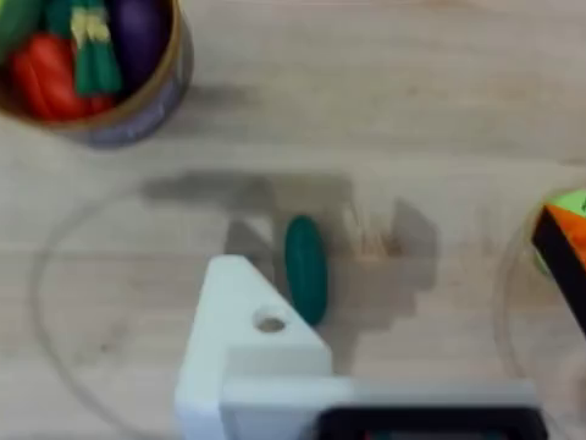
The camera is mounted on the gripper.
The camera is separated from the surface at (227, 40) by 0.408 metres.
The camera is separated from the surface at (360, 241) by 0.398 metres.
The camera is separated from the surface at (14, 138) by 0.380 metres.
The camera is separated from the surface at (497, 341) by 0.400 metres.
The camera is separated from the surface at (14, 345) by 0.358 metres.
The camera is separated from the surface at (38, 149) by 0.380 metres.
